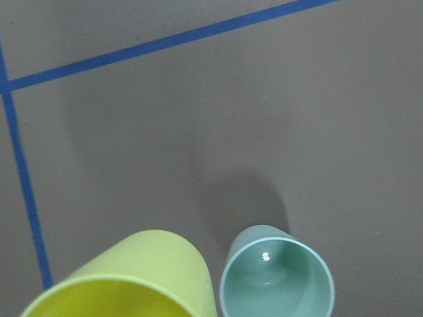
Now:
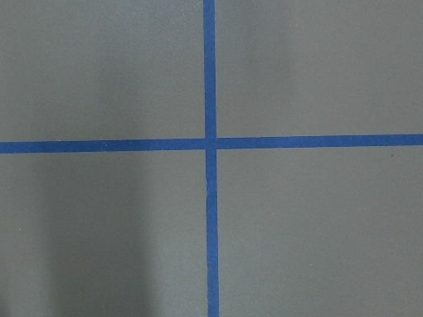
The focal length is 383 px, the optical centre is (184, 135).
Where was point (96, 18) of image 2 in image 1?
out of view
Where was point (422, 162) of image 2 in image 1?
out of view
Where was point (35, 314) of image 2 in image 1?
[301, 174]
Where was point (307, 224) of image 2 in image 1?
out of view
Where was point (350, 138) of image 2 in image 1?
out of view
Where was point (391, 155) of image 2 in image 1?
out of view
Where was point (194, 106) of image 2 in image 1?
out of view
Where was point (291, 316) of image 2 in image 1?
out of view
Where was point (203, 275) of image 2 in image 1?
out of view
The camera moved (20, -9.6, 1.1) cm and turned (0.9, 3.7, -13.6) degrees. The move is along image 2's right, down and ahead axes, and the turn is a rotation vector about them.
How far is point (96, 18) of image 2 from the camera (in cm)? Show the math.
Match in image 1: out of view, so can't triangulate
Depth by eye ≈ 33.8 cm
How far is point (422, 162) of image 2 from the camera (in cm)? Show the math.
Match in image 1: out of view, so can't triangulate
Depth by eye ≈ 33.4 cm
